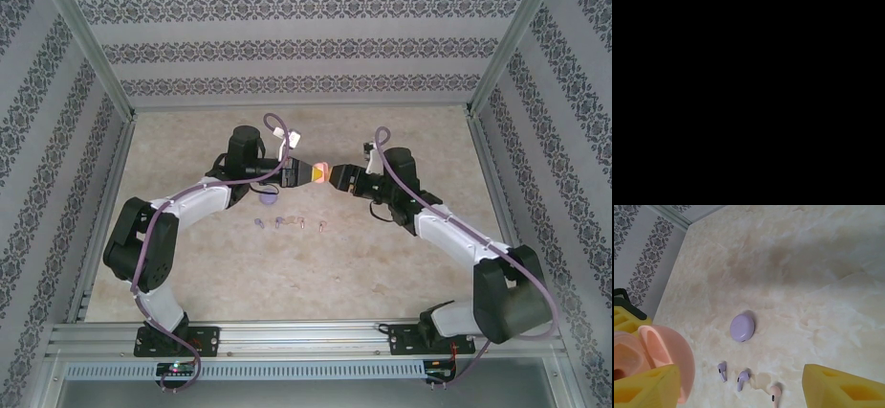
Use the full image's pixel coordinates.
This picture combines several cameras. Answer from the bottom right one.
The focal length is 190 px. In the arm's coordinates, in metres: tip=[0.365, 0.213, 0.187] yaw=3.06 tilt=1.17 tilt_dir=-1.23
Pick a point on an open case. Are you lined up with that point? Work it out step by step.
Open case: at (627, 358)
Going straight down, the gripper lands at: (857, 395)
Gap right in the picture ≈ -0.039 m
Gap up in the picture ≈ 0.007 m
Picture right, in the arm's axes = (cos(yaw), sin(yaw)) = (cos(3.06), sin(3.06)) = (-0.997, 0.082)
Picture up, in the arm's axes = (-sin(yaw), cos(yaw)) = (-0.082, -0.997)
Move = gap right × picture right + gap up × picture up = -0.039 × (-0.997, 0.082) + 0.007 × (-0.082, -0.997) = (0.038, -0.010) m
Target = tip + move = (0.365, 0.213) + (0.038, -0.010) = (0.403, 0.203) m
Distance to move = √(0.038² + (-0.010)²) = 0.039 m
Lined up (within 0.02 m)? 0.039 ≥ 0.02, so no
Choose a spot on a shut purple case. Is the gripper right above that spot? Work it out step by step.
Shut purple case: at (742, 327)
Going straight down, the gripper lands at: (857, 395)
Gap right in the picture ≈ -0.141 m
Gap up in the picture ≈ 0.113 m
Picture right, in the arm's axes = (cos(yaw), sin(yaw)) = (cos(3.06), sin(3.06)) = (-0.997, 0.082)
Picture up, in the arm's axes = (-sin(yaw), cos(yaw)) = (-0.082, -0.997)
Move = gap right × picture right + gap up × picture up = -0.141 × (-0.997, 0.082) + 0.113 × (-0.082, -0.997) = (0.131, -0.124) m
Target = tip + move = (0.365, 0.213) + (0.131, -0.124) = (0.496, 0.089) m
Distance to move = √(0.131² + (-0.124)²) = 0.180 m
Lined up (within 0.02 m)? 0.180 ≥ 0.02, so no
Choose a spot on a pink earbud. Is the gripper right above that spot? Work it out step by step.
Pink earbud: at (775, 396)
Going straight down, the gripper lands at: (857, 395)
Gap right in the picture ≈ -0.097 m
Gap up in the picture ≈ 0.005 m
Picture right, in the arm's axes = (cos(yaw), sin(yaw)) = (cos(3.06), sin(3.06)) = (-0.997, 0.082)
Picture up, in the arm's axes = (-sin(yaw), cos(yaw)) = (-0.082, -0.997)
Move = gap right × picture right + gap up × picture up = -0.097 × (-0.997, 0.082) + 0.005 × (-0.082, -0.997) = (0.096, -0.013) m
Target = tip + move = (0.365, 0.213) + (0.096, -0.013) = (0.461, 0.200) m
Distance to move = √(0.096² + (-0.013)²) = 0.097 m
Lined up (within 0.02 m)? 0.097 ≥ 0.02, so no
